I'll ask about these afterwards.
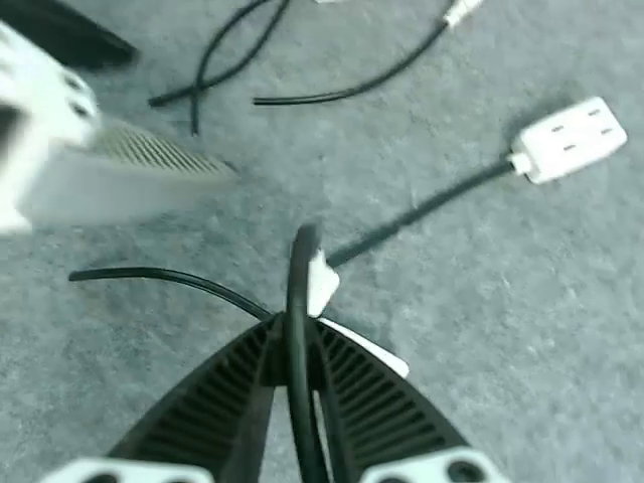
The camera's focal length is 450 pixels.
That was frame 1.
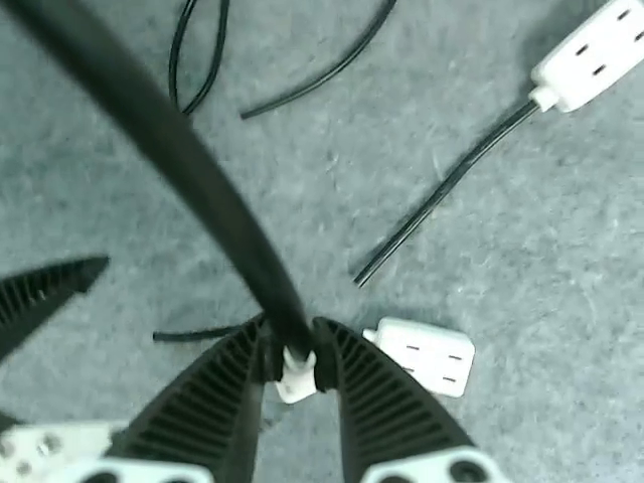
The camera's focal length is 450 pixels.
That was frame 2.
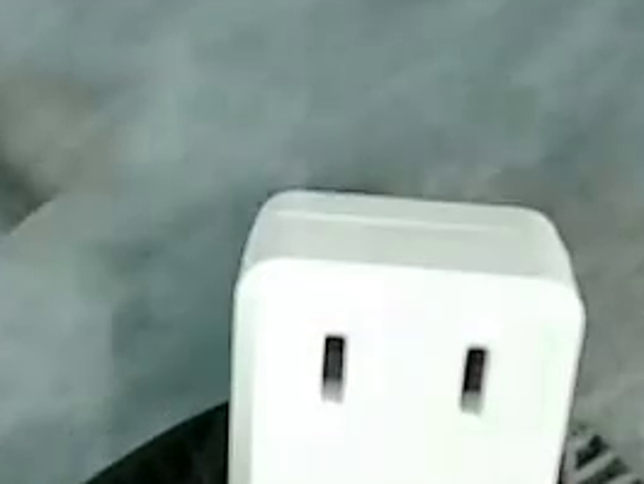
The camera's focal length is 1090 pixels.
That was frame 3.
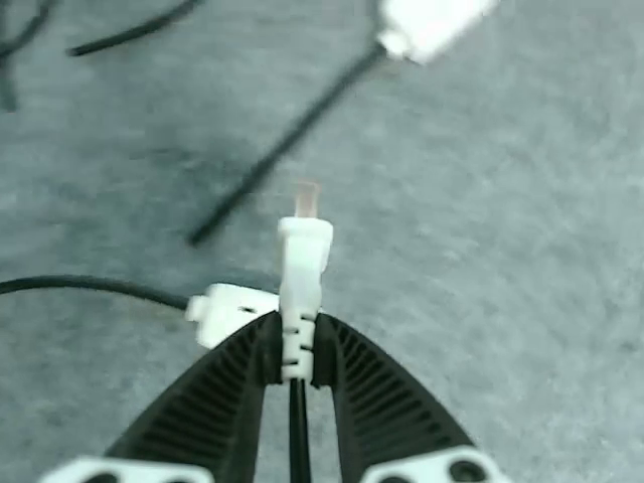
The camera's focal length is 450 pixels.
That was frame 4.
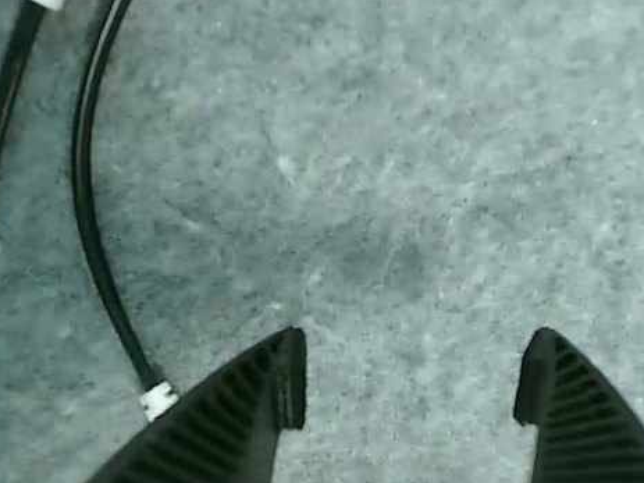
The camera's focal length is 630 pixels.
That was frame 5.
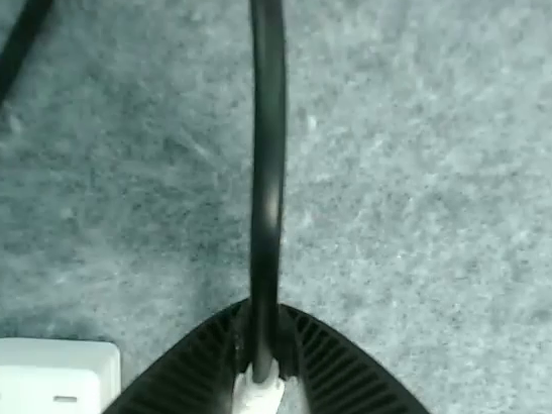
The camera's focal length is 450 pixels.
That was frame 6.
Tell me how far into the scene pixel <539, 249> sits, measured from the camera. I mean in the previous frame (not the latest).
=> 15.0 centimetres
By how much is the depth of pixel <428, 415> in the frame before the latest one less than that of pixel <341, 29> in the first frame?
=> 11.6 centimetres
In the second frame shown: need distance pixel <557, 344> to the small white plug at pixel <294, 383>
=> 17.1 centimetres
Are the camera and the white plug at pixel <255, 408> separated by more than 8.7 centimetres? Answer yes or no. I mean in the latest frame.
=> yes
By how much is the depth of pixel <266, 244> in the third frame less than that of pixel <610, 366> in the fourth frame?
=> 10.4 centimetres
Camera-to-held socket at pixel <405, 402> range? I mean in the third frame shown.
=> 10.0 centimetres
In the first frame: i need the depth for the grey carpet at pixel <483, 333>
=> 22.7 centimetres
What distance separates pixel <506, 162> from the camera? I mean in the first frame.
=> 24.7 centimetres
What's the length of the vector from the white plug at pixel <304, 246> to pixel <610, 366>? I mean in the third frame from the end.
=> 15.9 centimetres
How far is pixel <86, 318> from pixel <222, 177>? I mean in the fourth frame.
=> 8.8 centimetres
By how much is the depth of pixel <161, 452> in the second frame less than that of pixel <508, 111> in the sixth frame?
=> 4.8 centimetres
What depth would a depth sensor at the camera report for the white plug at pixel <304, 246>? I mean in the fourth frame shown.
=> 13.2 centimetres
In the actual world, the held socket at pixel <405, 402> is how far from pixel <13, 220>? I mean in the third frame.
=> 4.2 centimetres
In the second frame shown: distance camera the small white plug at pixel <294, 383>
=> 12.6 centimetres
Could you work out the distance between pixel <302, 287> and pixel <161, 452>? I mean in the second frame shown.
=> 16.8 centimetres
